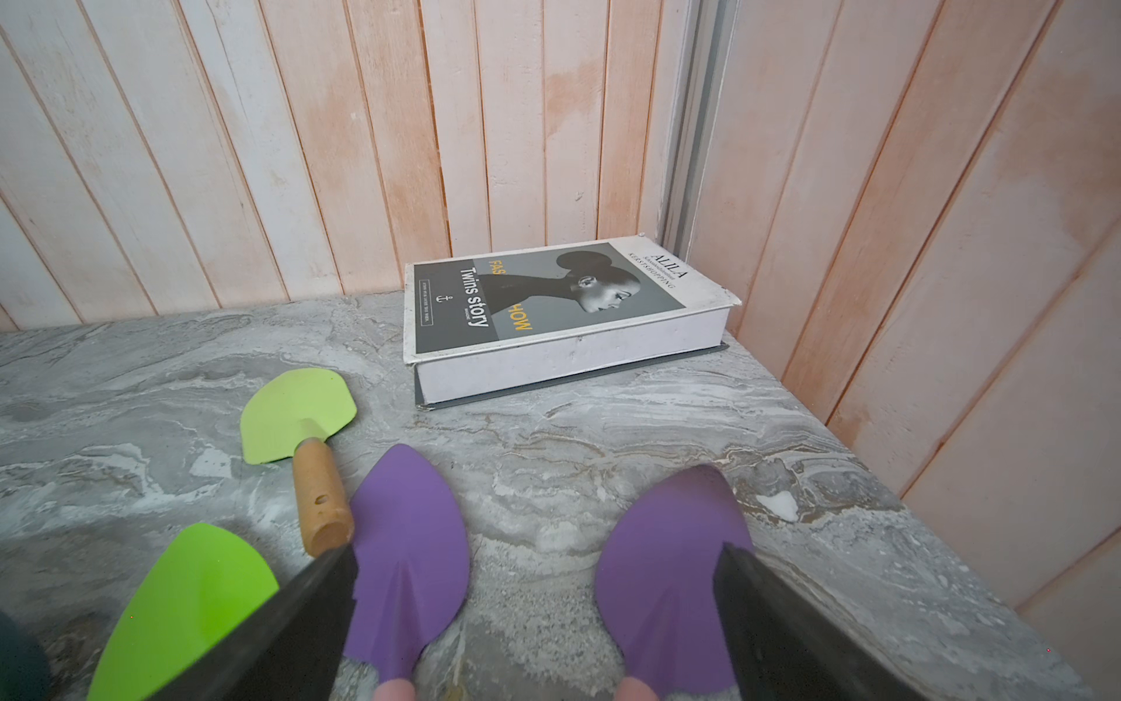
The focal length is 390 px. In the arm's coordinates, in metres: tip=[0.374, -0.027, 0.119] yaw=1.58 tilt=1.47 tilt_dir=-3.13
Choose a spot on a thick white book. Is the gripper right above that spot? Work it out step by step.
Thick white book: at (547, 304)
Where the gripper would land: below the image
Gap right in the image: about 0.002 m
Gap up in the image: about 0.250 m
Image right, in the arm's axes = (cos(yaw), sin(yaw)) = (cos(1.58), sin(1.58)) = (-0.009, 1.000)
Image up, in the arm's axes = (-sin(yaw), cos(yaw)) = (-1.000, -0.009)
Move = gap right * image right + gap up * image up = 0.002 * (-0.009, 1.000) + 0.250 * (-1.000, -0.009) = (-0.250, 0.000) m
Goal = tip + move = (0.374, -0.027) + (-0.250, 0.000) = (0.124, -0.027) m
Distance to move = sqrt((-0.250)^2 + 0.000^2) = 0.250 m
Lined up (within 0.02 m)? 0.250 >= 0.02, so no
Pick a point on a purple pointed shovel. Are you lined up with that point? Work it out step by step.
Purple pointed shovel: at (406, 545)
Where the gripper would land: below the image
Gap right in the image: about -0.076 m
Gap up in the image: about 0.071 m
Image right, in the arm's axes = (cos(yaw), sin(yaw)) = (cos(1.58), sin(1.58)) = (-0.009, 1.000)
Image up, in the arm's axes = (-sin(yaw), cos(yaw)) = (-1.000, -0.009)
Move = gap right * image right + gap up * image up = -0.076 * (-0.009, 1.000) + 0.071 * (-1.000, -0.009) = (-0.070, -0.077) m
Goal = tip + move = (0.374, -0.027) + (-0.070, -0.077) = (0.304, -0.104) m
Distance to move = sqrt((-0.070)^2 + (-0.077)^2) = 0.104 m
Lined up (within 0.02 m)? 0.104 >= 0.02, so no
